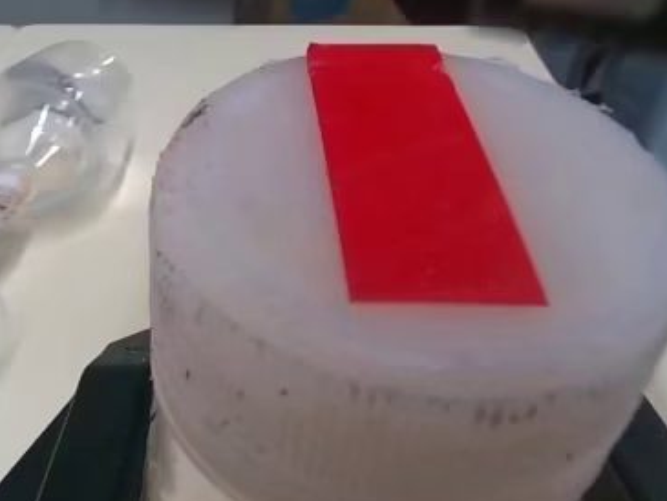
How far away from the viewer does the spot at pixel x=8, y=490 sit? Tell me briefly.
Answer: Depth: 0.062 metres.
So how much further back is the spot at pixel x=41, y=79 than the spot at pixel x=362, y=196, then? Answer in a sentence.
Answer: The spot at pixel x=41, y=79 is farther by 0.284 metres.
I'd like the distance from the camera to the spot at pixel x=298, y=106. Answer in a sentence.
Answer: The camera is 0.067 metres from the spot at pixel x=298, y=106.
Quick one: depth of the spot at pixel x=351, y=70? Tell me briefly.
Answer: 0.072 metres or so.
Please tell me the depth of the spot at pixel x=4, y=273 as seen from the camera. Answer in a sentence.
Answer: The spot at pixel x=4, y=273 sits about 0.320 metres away.
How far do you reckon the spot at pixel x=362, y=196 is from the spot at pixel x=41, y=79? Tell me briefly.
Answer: 0.329 metres
